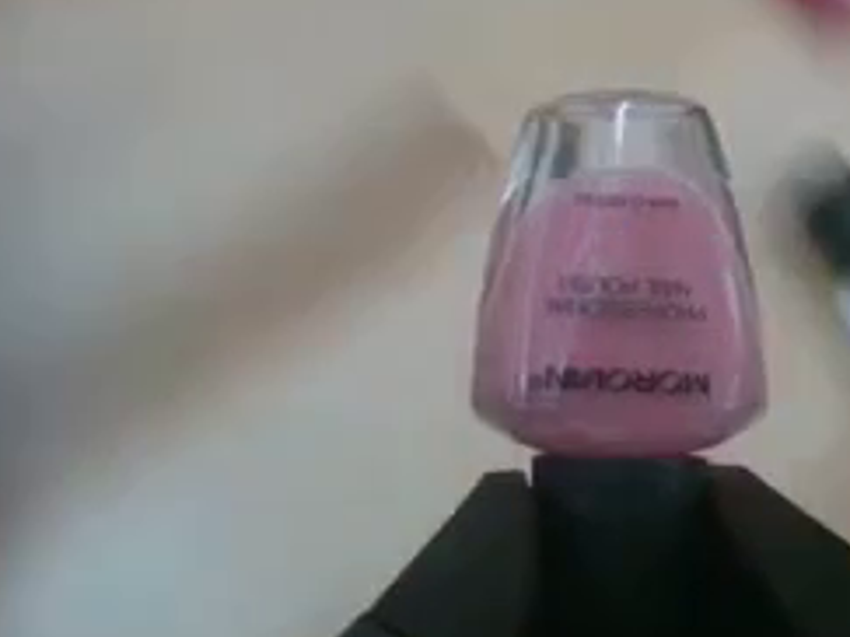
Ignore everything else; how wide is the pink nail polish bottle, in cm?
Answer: 2.3 centimetres.
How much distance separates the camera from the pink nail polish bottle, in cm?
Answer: 9.5 centimetres.
